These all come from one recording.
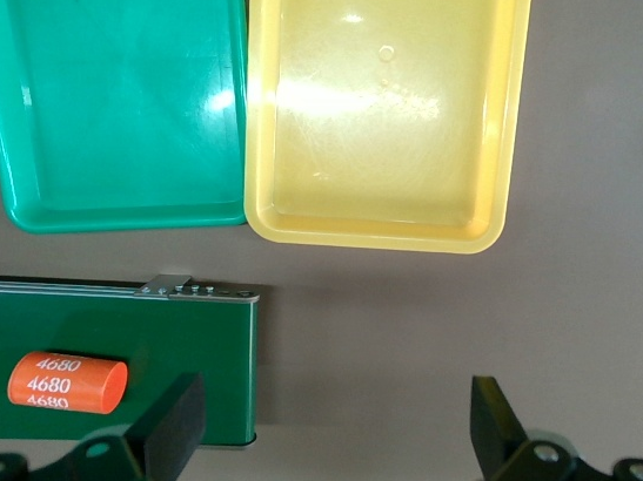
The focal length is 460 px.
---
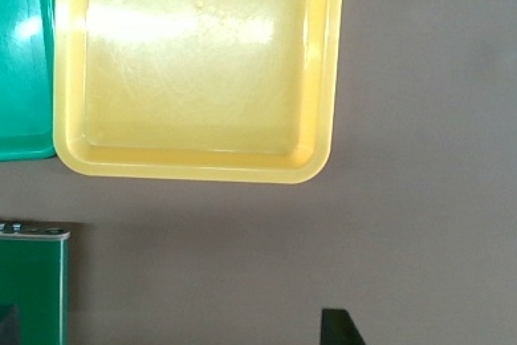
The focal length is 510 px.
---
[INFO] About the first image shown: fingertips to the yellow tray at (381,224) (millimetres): 326
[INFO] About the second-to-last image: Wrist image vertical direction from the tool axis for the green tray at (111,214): up
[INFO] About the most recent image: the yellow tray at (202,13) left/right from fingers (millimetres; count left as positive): -8
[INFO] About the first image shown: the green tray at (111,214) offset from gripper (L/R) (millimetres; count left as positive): +256
